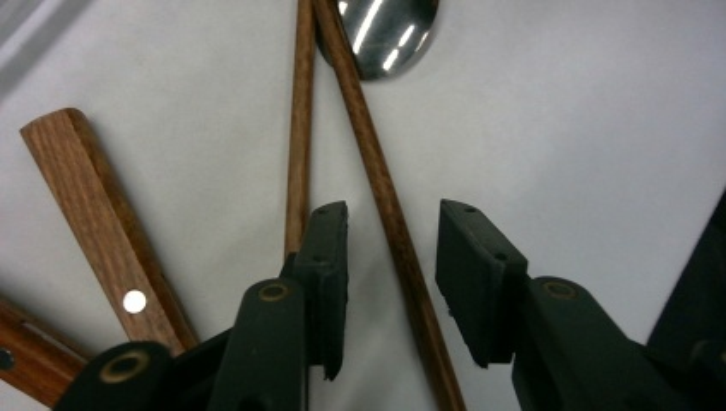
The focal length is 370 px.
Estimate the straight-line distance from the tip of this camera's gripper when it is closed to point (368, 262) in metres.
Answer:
0.013

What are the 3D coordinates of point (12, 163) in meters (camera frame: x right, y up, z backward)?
(-0.108, 0.013, -0.114)

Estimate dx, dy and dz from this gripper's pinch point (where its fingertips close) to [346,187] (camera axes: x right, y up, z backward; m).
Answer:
(-0.015, 0.013, -0.006)

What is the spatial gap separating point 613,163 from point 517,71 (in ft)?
0.150

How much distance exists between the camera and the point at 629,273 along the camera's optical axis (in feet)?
0.398

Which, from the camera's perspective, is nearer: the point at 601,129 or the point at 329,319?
the point at 329,319

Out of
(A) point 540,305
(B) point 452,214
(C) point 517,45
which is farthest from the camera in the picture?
(C) point 517,45

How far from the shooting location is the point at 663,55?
0.134 meters

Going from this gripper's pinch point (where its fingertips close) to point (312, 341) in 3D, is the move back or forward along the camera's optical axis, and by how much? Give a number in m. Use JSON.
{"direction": "back", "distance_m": 0.043}

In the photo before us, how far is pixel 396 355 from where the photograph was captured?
4.44 inches

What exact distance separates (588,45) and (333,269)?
0.419ft

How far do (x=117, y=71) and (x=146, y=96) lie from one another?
1.3 centimetres

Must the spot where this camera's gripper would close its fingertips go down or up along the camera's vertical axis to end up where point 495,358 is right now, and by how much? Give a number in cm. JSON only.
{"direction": "down", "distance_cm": 2.3}

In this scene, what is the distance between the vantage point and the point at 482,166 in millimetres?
123

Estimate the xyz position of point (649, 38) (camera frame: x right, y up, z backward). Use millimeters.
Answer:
(105, 61, -135)

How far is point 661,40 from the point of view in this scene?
135 mm

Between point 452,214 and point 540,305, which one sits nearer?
point 540,305

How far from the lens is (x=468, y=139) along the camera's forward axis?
12.4cm

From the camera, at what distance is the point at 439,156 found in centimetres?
12.3

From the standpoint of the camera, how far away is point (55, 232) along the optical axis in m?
0.112

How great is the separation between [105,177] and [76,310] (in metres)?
0.041

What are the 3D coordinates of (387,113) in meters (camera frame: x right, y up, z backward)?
(0.008, 0.031, -0.124)

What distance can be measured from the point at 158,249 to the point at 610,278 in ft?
0.473

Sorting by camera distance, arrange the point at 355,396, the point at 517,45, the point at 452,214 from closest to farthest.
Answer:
the point at 452,214, the point at 355,396, the point at 517,45

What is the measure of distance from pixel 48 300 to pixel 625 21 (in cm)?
21.4

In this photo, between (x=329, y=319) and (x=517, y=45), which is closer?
(x=329, y=319)

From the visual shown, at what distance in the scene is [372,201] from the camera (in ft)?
0.391
